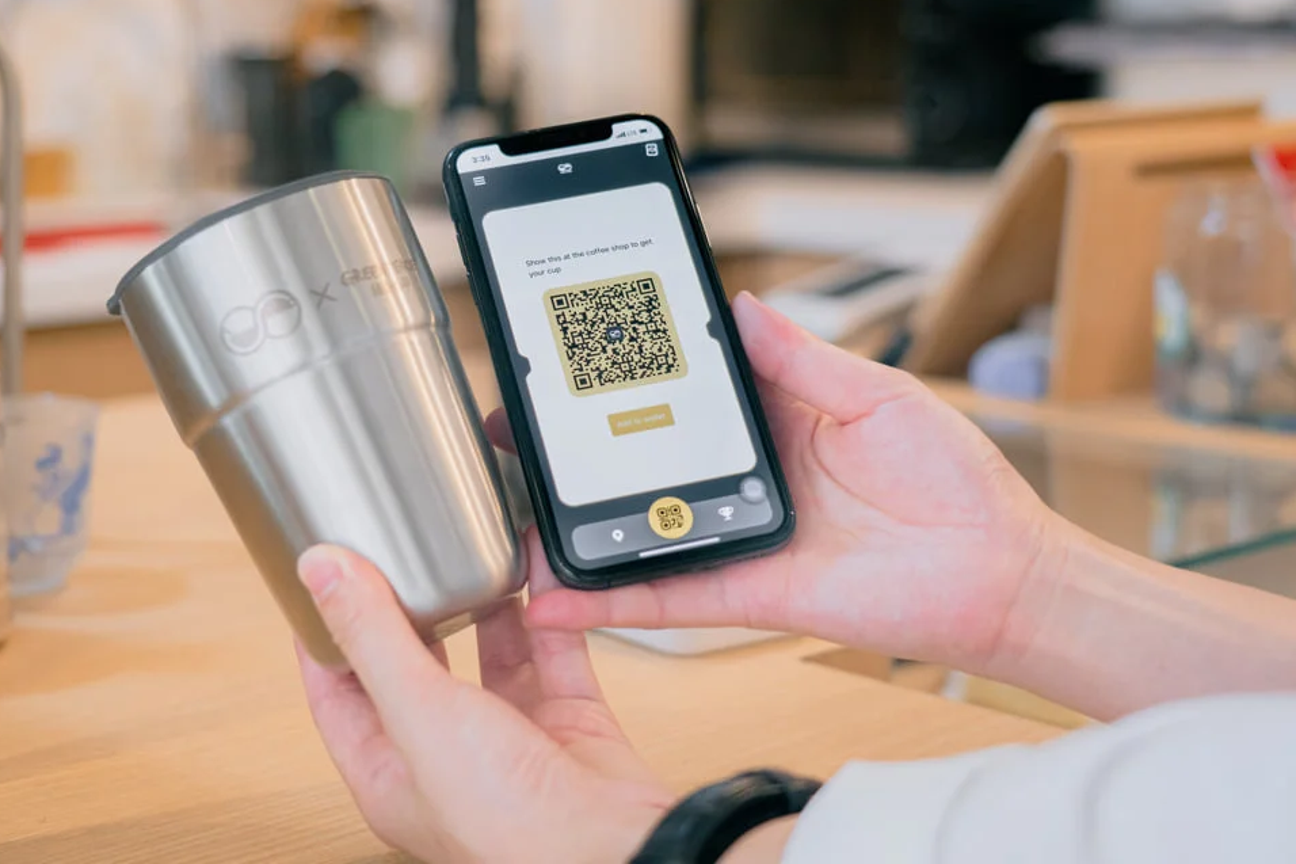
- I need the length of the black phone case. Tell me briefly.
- It's 6.0 inches long.
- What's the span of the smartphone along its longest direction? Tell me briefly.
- It comes to about 6.0 inches.
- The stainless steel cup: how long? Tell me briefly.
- About 5.6 inches, I think.
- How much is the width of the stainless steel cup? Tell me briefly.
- The stainless steel cup: about 3.3 inches.
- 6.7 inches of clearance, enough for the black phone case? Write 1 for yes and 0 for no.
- 1
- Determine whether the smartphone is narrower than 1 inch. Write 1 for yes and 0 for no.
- 0
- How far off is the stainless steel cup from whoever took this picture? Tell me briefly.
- Around 31.6 inches.
